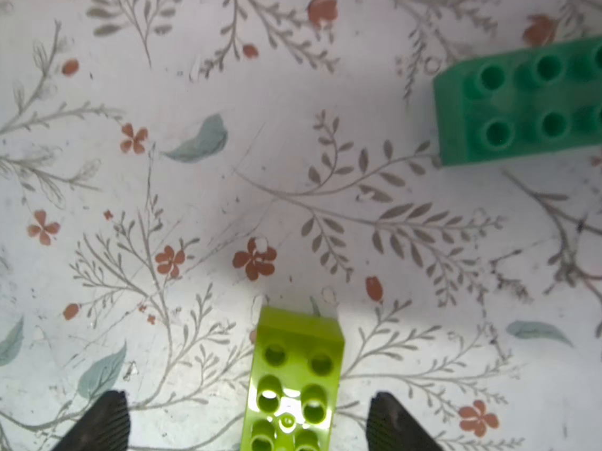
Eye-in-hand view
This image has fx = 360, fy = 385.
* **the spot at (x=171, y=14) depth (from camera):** 134 mm.
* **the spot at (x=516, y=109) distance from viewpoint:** 123 mm.
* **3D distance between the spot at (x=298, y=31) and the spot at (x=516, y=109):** 79 mm.
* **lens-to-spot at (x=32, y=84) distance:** 134 mm.
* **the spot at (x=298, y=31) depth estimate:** 137 mm.
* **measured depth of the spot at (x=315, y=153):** 142 mm.
